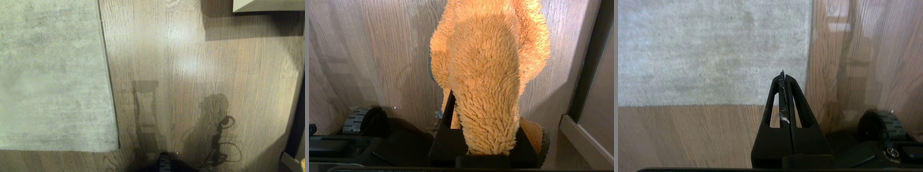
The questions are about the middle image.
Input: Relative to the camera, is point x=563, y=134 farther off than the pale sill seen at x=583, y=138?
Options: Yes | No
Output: Yes
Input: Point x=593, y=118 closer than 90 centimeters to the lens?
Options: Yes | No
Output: Yes
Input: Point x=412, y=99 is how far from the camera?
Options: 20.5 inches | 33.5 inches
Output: 20.5 inches
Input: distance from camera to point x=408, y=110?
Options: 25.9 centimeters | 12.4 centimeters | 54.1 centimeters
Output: 54.1 centimeters
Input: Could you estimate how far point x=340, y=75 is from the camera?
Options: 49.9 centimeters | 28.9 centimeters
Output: 49.9 centimeters
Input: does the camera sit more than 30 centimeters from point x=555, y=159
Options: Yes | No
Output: Yes
